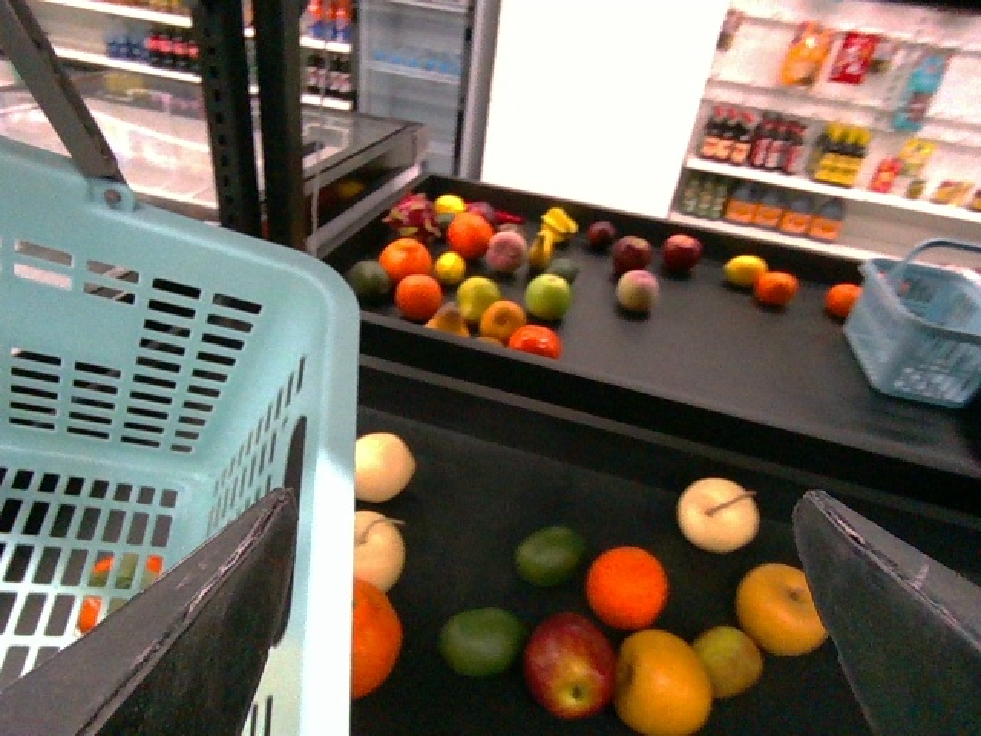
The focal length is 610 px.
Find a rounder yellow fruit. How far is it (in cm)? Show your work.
Position in the image: (383, 456)
Edge pixels: (385, 433), (385, 500)
Apparent size = 500 - 433 = 67 px
True size ≈ 7.8 cm
Depth = focal length × true size / apparent size = 610 × 7.8 / 67 = 71.0 cm
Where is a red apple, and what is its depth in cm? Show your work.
Position in the image: (570, 658)
Edge pixels: (523, 665), (615, 665)
Apparent size = 615 - 523 = 92 px
True size ≈ 8.1 cm
Depth = focal length × true size / apparent size = 610 × 8.1 / 92 = 53.7 cm
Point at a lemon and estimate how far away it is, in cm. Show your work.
Position in the image: (744, 269)
Edge pixels: (731, 282), (757, 256)
Apparent size = √((757 - 731)² + (282 - 256)²) = 37 px
True size ≈ 8.1 cm
Depth = focal length × true size / apparent size = 610 × 8.1 / 37 = 133.5 cm
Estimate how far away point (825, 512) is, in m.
0.092
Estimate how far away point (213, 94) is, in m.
0.703
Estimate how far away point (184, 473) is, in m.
0.409
